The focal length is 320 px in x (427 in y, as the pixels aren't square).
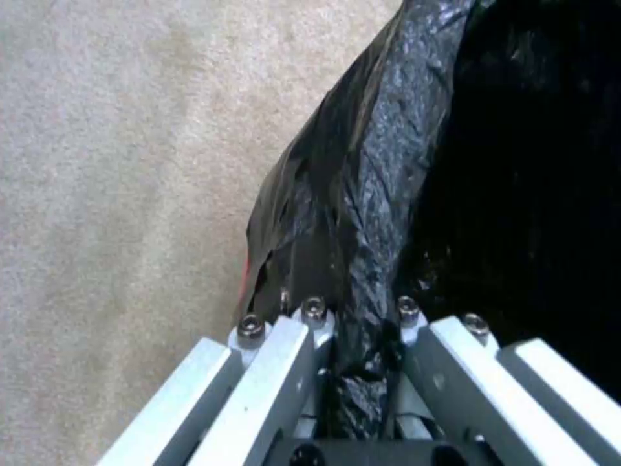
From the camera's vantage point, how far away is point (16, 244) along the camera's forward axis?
286 millimetres

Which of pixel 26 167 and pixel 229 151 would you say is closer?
pixel 26 167

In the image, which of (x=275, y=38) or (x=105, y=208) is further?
(x=275, y=38)

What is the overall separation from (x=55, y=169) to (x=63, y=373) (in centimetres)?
15.0

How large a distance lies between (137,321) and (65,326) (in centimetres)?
5.8

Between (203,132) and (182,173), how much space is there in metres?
0.050

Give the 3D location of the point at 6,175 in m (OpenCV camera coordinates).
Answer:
(-0.288, -0.041, 0.296)

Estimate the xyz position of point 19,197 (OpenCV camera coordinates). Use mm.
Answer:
(-275, -25, 295)

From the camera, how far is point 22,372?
10.44 inches

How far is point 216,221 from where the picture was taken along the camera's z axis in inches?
14.39

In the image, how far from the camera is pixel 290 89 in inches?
18.18

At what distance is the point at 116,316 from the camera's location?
30.2cm

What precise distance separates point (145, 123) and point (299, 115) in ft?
0.660

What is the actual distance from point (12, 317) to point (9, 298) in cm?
1.3

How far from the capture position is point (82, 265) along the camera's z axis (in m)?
0.301

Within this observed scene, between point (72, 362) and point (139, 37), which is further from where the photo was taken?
point (139, 37)

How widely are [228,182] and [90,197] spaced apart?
14.2 centimetres

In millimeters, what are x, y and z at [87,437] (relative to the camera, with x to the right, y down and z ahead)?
(-193, 133, 271)

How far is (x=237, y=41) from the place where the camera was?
0.446m

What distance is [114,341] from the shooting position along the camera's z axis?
29.6 cm

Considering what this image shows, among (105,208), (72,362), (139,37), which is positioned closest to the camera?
(72,362)

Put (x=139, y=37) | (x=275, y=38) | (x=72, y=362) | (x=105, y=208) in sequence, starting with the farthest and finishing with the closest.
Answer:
1. (x=275, y=38)
2. (x=139, y=37)
3. (x=105, y=208)
4. (x=72, y=362)

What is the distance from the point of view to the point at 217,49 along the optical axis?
42.8 centimetres
